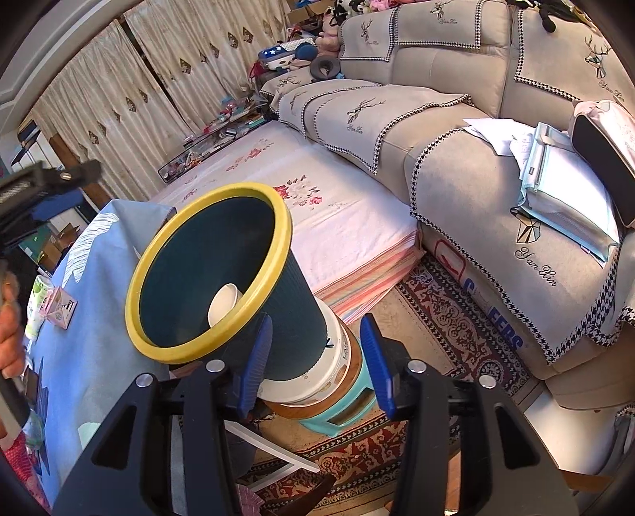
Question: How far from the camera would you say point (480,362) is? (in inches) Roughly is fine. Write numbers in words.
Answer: twenty-three inches

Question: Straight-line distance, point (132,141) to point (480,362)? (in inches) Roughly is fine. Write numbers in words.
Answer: one hundred twenty-seven inches

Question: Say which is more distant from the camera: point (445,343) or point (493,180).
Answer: point (445,343)

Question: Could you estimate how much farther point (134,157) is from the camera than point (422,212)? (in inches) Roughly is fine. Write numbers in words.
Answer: fifty-one inches

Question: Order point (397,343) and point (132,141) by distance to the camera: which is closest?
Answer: point (397,343)

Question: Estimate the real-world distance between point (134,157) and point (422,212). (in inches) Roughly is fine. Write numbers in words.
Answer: one hundred eleven inches

